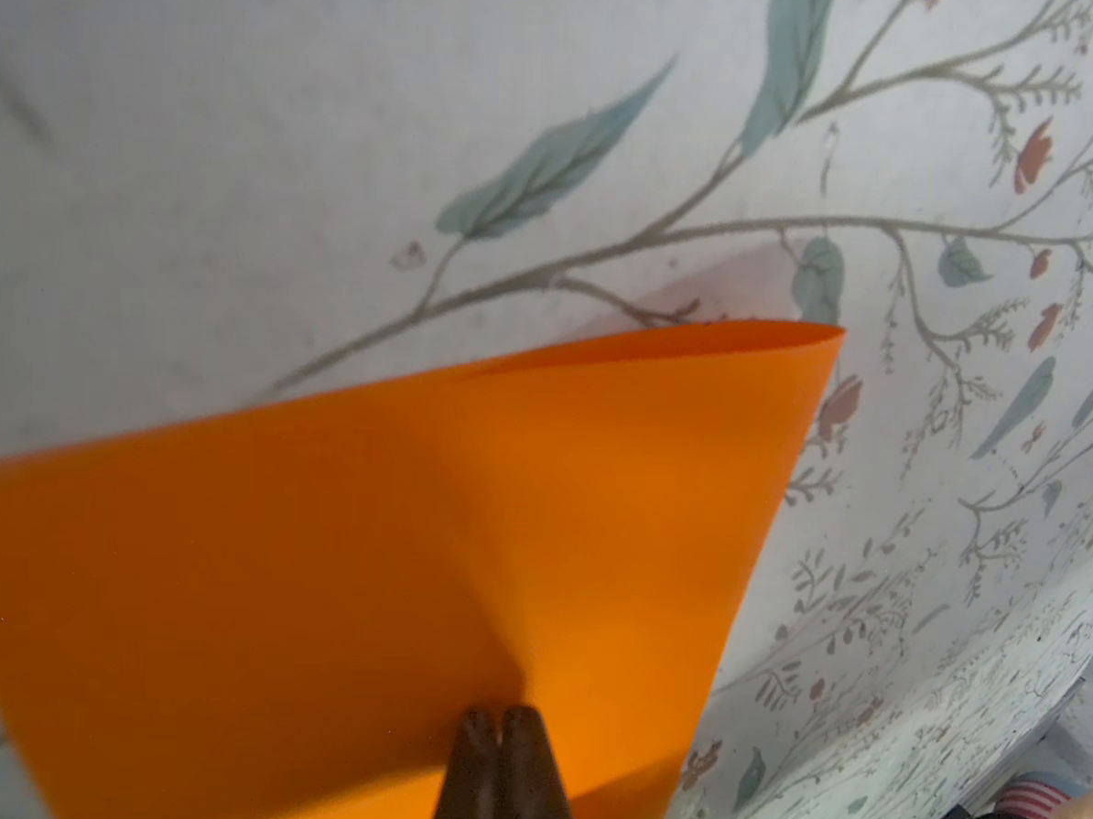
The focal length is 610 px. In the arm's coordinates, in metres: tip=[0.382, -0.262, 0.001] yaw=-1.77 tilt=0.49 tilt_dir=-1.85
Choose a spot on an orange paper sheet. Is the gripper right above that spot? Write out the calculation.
Orange paper sheet: pixel (237, 601)
Going straight down, the gripper lands at: (488, 724)
Gap right in the picture ≈ -0.030 m
Gap up in the picture ≈ 0.042 m
Picture right, in the arm's axes = (cos(yaw), sin(yaw)) = (cos(-1.77), sin(-1.77)) = (-0.198, -0.980)
Picture up, in the arm's axes = (-sin(yaw), cos(yaw)) = (0.980, -0.198)
Move = gap right × picture right + gap up × picture up = -0.030 × (-0.198, -0.980) + 0.042 × (0.980, -0.198) = (0.047, 0.021) m
Target = tip + move = (0.382, -0.262) + (0.047, 0.021) = (0.429, -0.241) m
Length of the move = √(0.047² + 0.021²) = 0.051 m
Lined up (within 0.02 m)? 0.051 ≥ 0.02, so no
